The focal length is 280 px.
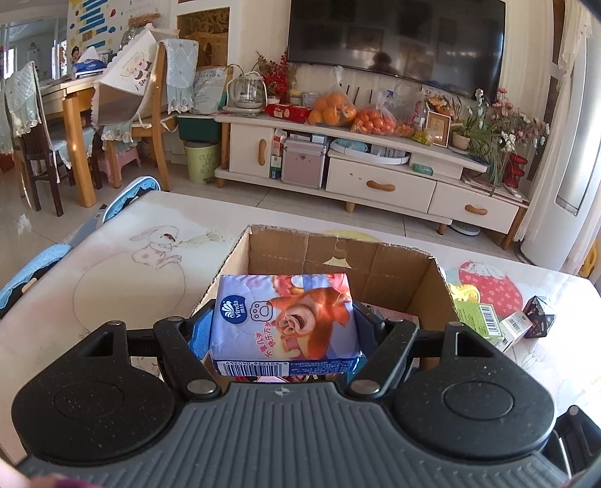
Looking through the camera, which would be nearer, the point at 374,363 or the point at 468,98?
the point at 374,363

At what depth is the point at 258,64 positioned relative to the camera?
5.041 ft

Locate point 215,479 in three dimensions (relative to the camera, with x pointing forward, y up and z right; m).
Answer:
(0.038, -0.043, -0.013)

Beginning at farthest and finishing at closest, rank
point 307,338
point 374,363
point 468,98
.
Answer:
point 468,98 > point 307,338 > point 374,363

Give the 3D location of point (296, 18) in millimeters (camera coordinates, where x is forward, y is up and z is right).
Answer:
(1267, 1436, 57)

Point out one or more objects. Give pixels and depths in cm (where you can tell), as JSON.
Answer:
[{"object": "small white carton", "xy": [515, 326], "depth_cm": 29.7}, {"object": "wall-mounted television", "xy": [394, 38], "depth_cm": 120.3}, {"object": "wooden dining table", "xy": [67, 98]}, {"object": "open cardboard box", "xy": [338, 258], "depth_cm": 30.9}, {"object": "green carton", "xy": [477, 317]}, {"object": "white cabinet", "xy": [375, 180], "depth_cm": 149.3}]

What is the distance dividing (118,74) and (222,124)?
72.4cm

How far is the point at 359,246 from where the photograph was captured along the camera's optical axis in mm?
297

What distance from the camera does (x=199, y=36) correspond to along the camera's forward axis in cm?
149.0

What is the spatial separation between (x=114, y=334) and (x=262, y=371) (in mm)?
67

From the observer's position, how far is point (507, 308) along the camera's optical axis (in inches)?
13.24

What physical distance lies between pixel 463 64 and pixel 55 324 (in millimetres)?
2064

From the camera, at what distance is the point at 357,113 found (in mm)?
1419

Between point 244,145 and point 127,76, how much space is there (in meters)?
0.82

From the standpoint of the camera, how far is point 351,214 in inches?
64.77

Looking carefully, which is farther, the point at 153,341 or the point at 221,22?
the point at 221,22

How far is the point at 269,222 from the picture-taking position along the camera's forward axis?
0.50 meters

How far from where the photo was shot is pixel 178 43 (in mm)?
1203
